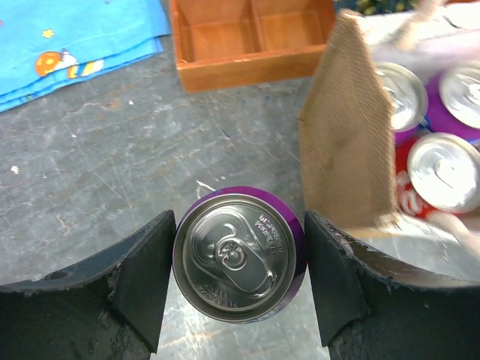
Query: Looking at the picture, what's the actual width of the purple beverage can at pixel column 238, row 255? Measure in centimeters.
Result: 5.8
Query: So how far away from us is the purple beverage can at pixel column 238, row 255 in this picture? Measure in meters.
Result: 0.126
